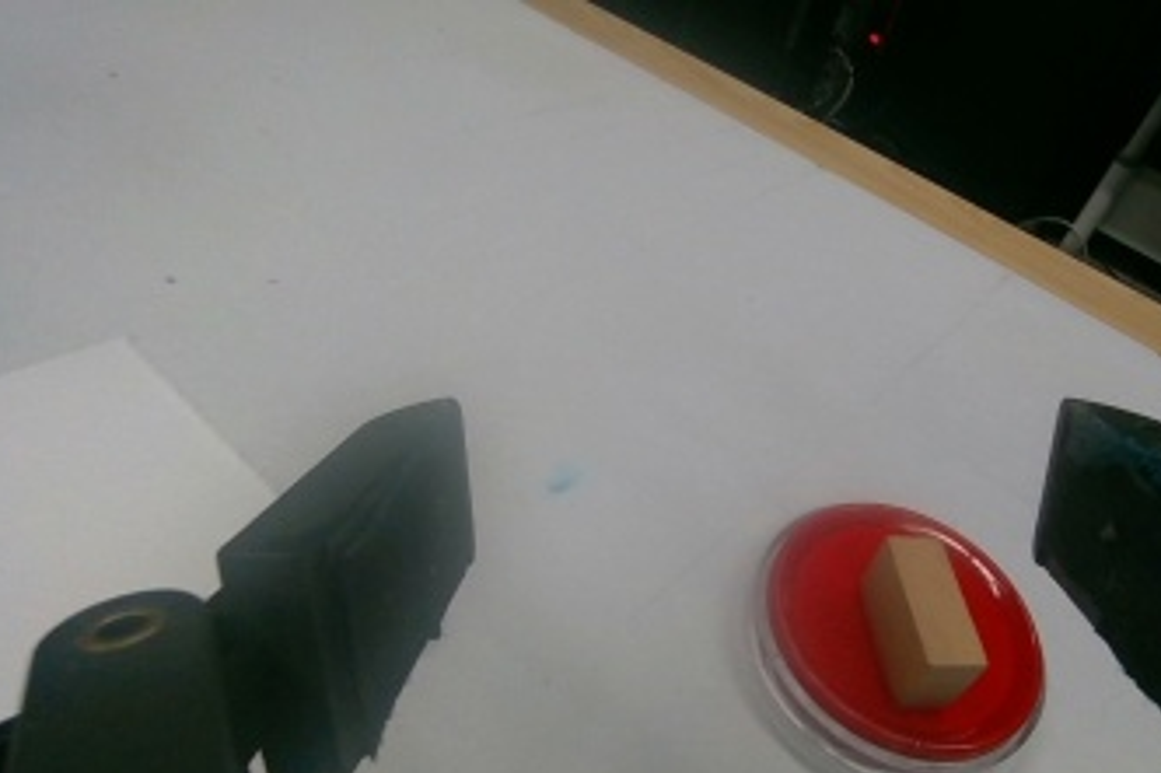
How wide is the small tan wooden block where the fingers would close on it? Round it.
1 in
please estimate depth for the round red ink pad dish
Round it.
7 in
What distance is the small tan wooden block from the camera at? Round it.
7 in
